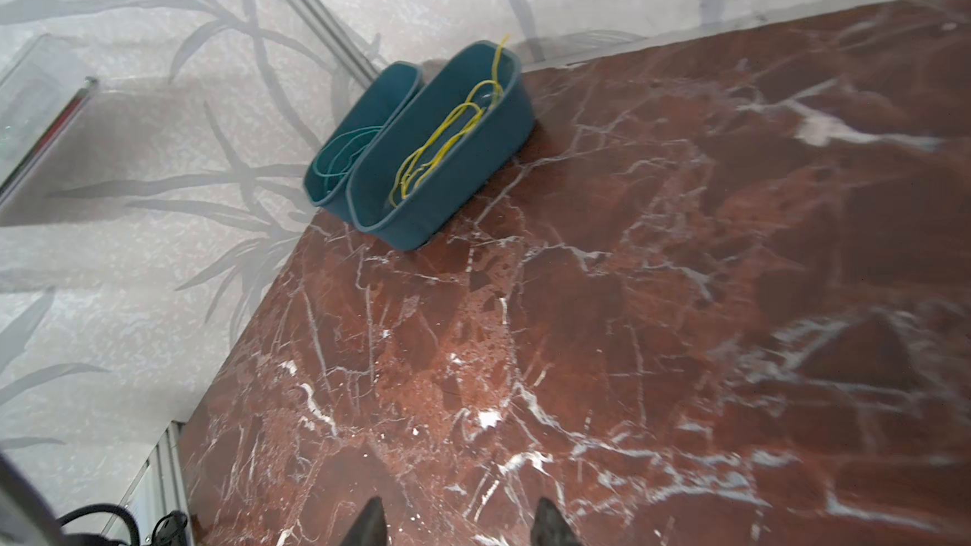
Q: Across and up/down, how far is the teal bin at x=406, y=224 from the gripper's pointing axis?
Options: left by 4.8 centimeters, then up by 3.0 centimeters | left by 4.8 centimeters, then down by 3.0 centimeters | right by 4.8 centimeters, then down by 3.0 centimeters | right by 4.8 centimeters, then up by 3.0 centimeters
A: left by 4.8 centimeters, then down by 3.0 centimeters
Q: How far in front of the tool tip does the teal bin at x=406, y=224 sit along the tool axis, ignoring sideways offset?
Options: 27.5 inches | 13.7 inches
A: 13.7 inches
